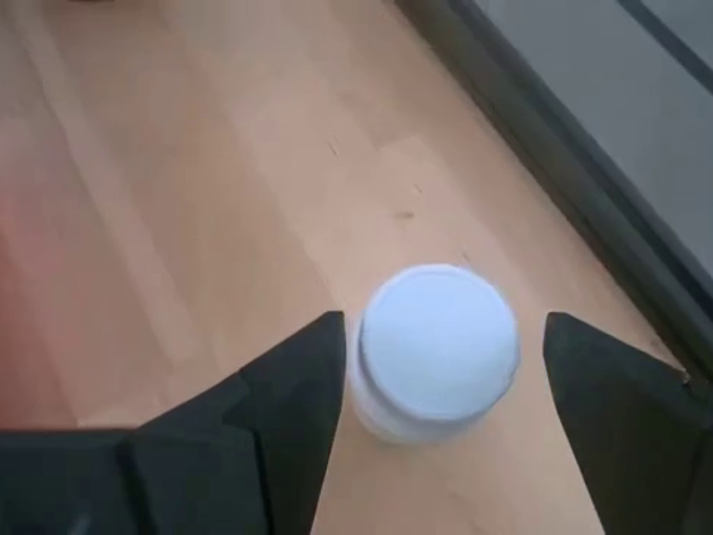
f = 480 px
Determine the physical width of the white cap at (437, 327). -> Around 0.034 m.
